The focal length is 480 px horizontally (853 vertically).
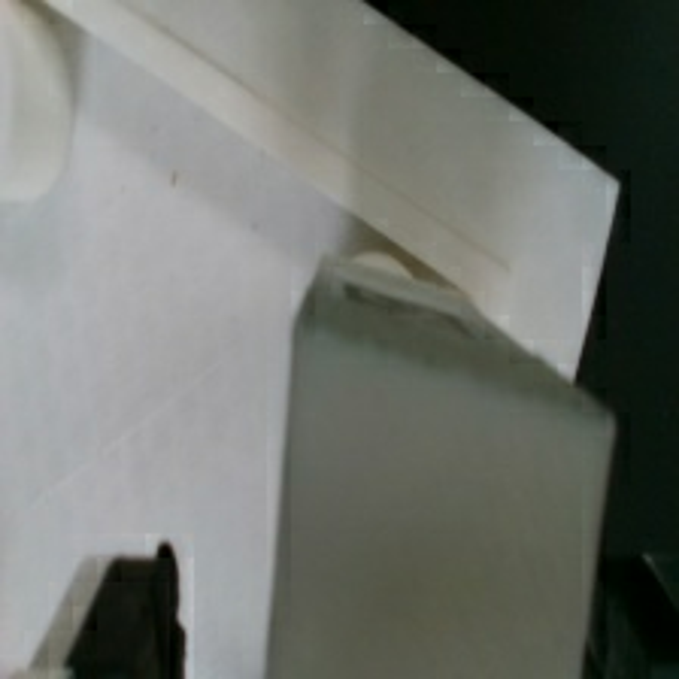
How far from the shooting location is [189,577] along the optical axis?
156 mm

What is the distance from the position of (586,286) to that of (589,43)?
46mm

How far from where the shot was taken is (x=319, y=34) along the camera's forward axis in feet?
0.38

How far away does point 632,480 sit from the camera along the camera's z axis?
0.15 meters

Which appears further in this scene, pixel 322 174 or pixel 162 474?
pixel 162 474

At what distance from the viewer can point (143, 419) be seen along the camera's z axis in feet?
0.50

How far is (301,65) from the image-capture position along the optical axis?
117 mm

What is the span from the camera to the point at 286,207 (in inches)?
5.69

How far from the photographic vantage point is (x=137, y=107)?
0.14m

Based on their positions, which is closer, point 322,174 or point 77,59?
point 322,174

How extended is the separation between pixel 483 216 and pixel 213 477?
0.306 feet

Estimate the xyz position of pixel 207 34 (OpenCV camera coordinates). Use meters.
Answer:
(-0.033, -0.041, 0.117)

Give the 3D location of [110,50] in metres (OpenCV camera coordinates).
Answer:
(-0.068, -0.047, 0.141)

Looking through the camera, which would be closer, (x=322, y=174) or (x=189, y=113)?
(x=322, y=174)

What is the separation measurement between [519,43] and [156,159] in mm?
109

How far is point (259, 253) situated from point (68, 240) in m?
0.06

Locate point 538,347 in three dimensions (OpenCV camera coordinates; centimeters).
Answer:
(4.8, 0.2, 11.9)

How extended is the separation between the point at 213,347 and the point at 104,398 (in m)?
0.04

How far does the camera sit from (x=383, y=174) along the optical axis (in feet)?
0.39

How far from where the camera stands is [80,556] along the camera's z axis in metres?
0.16

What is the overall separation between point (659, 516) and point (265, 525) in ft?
0.40
